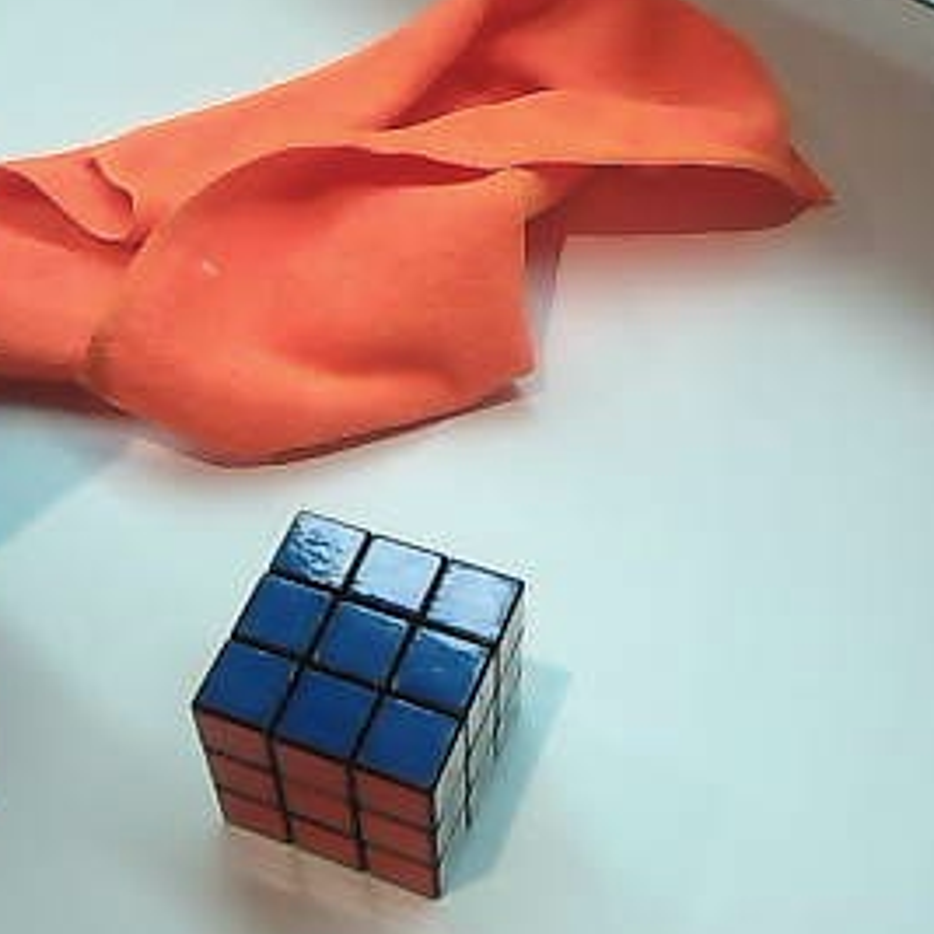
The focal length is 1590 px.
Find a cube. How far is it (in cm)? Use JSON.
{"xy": [355, 701], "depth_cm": 34.4}
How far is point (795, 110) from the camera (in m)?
0.542
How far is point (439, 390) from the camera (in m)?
0.458
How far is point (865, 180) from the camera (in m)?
0.520
